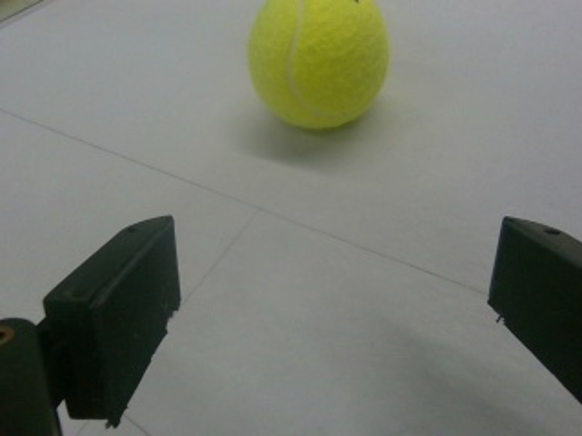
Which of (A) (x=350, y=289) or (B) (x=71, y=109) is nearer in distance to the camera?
(A) (x=350, y=289)

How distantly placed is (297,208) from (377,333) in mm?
66

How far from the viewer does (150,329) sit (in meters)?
0.082

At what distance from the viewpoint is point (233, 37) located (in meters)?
0.290

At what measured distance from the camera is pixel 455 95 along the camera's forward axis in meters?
0.206

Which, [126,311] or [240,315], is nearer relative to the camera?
[126,311]

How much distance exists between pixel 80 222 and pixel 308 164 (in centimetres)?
11.3

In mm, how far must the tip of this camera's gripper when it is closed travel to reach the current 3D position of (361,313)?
40

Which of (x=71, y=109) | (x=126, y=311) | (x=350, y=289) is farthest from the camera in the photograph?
(x=71, y=109)

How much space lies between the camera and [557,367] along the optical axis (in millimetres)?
75

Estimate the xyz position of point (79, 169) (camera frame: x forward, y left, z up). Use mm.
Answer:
(219, 117, 27)

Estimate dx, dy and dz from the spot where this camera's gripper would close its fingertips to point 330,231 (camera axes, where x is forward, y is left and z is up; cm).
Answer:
(5.1, -0.5, 0.1)

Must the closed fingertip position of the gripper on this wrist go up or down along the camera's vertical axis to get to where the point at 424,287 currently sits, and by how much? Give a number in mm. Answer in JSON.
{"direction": "down", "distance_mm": 19}

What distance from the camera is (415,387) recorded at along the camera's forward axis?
12.0cm

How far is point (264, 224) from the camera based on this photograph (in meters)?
0.172

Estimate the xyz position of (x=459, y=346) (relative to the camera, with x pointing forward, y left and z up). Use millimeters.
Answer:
(126, -54, -41)

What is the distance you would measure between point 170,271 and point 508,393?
0.103 metres

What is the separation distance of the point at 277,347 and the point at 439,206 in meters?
0.087

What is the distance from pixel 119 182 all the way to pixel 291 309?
12.1 centimetres

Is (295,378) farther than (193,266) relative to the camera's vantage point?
No

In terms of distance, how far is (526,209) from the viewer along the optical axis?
154mm

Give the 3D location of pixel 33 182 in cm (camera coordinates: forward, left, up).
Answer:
(21.9, 14.2, 2.0)

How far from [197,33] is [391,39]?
149 millimetres

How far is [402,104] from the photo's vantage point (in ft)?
0.682

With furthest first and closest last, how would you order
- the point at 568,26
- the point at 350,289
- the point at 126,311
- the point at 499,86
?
1. the point at 568,26
2. the point at 499,86
3. the point at 350,289
4. the point at 126,311

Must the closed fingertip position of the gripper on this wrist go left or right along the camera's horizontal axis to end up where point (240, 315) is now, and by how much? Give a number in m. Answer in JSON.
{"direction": "left", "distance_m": 0.029}

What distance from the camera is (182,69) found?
27.2cm
